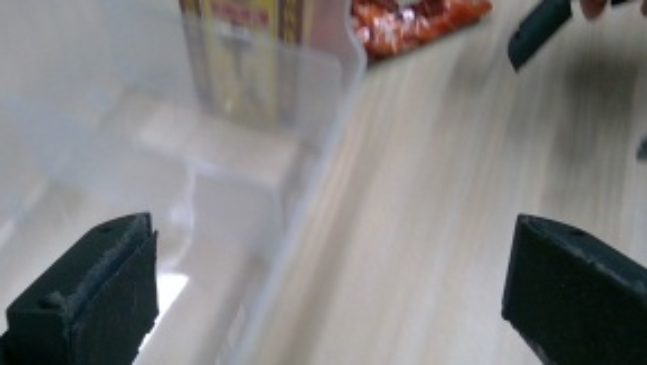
sensor-to-box at [240, 21] distance - 22.5 centimetres
